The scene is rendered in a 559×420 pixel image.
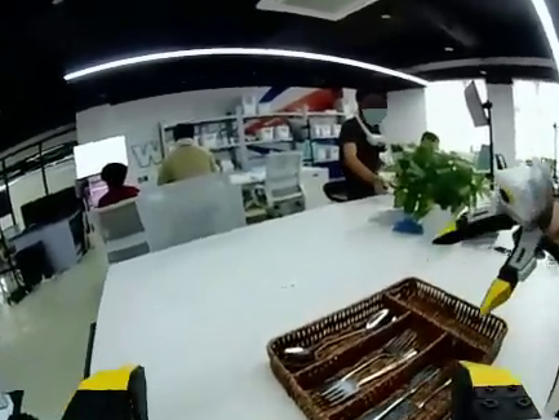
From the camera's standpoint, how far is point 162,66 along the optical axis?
3.93 metres

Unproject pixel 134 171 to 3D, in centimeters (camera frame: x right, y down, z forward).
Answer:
(-264.4, -79.8, 450.4)

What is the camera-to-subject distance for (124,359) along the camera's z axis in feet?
1.33

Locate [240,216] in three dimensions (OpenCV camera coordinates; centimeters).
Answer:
(-18.2, 2.9, 128.5)

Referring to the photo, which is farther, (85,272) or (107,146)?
(85,272)

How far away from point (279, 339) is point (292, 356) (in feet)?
0.11

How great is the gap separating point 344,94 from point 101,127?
5037 mm

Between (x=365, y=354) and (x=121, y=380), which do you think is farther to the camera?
(x=365, y=354)

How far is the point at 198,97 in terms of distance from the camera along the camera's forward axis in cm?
482.9

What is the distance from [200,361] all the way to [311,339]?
0.661 feet

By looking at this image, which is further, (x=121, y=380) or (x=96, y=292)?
(x=96, y=292)

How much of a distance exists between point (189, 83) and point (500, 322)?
5.46 meters

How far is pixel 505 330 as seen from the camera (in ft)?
0.99

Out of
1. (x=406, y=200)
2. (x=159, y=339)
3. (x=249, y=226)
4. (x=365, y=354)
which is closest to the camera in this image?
(x=365, y=354)

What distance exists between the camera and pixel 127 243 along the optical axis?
1782mm

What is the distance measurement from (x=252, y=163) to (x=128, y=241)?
3.70 m

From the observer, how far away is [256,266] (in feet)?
2.56

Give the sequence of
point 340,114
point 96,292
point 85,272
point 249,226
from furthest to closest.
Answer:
point 340,114 > point 85,272 > point 96,292 > point 249,226

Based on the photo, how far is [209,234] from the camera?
1.21 meters

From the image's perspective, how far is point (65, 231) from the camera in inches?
122.24

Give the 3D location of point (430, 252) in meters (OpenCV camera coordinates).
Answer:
(0.467, 0.118, 0.745)

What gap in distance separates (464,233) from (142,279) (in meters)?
0.85

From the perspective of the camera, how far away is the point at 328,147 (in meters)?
5.14
